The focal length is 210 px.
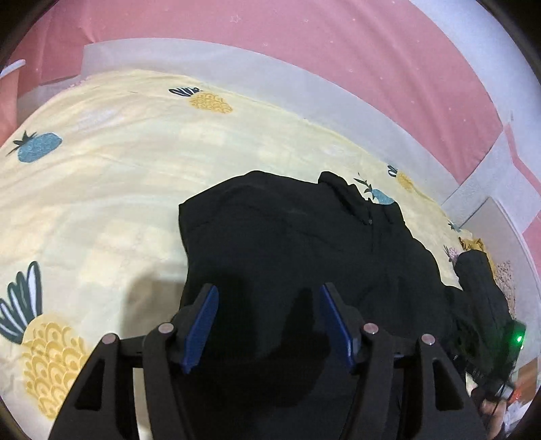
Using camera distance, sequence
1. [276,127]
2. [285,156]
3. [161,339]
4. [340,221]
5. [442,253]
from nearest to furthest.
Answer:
[161,339] → [340,221] → [285,156] → [276,127] → [442,253]

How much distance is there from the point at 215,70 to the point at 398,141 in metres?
0.632

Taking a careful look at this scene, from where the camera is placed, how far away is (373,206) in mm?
337

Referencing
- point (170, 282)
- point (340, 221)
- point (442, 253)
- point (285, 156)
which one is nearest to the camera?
point (170, 282)

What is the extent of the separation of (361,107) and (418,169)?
0.366 m

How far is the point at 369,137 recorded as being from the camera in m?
0.586

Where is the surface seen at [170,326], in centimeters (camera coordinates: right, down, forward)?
(-4.1, 4.0, 7.4)

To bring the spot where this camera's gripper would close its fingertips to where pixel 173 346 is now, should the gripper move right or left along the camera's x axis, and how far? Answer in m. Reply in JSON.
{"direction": "left", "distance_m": 0.036}

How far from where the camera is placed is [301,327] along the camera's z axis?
0.168 meters

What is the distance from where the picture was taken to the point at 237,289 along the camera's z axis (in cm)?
17.0

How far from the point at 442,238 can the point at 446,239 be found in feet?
0.173

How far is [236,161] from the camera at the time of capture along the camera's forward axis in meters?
0.326

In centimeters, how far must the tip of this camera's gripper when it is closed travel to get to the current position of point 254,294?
5.1

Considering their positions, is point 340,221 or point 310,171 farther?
point 310,171

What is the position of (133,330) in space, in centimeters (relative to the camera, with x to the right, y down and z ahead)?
(-11.2, 8.2, 13.2)

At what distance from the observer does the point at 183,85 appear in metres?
0.423

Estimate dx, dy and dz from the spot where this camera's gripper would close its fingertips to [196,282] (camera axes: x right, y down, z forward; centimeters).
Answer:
(-5.8, 0.7, 2.9)

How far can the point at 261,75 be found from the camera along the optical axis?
1.510ft

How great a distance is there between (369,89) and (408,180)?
0.400 m

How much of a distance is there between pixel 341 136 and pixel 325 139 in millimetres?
96

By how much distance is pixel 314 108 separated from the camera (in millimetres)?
531

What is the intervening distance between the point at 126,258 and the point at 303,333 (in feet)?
0.583

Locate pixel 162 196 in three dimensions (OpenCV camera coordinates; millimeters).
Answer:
(-128, -41, 225)

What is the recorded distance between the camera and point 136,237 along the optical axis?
0.599 ft

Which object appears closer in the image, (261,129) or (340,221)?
(340,221)

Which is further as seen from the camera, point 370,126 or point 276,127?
point 370,126

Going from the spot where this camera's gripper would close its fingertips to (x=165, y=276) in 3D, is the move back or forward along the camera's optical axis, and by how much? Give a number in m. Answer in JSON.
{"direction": "forward", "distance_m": 0.043}
